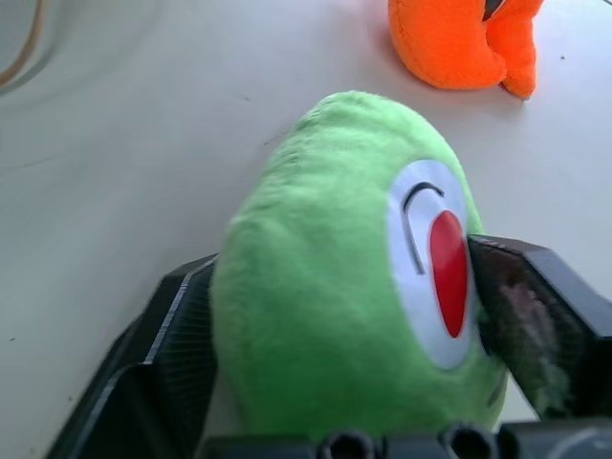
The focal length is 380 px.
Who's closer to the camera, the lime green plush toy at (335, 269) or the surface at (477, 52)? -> lime green plush toy at (335, 269)
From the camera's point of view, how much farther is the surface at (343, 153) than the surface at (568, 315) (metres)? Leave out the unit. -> 0.022
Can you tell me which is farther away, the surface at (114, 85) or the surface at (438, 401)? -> surface at (114, 85)
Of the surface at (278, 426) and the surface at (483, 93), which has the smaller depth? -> surface at (278, 426)
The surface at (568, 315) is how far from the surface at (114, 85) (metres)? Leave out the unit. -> 0.138
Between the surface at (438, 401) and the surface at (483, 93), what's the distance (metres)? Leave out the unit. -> 0.156
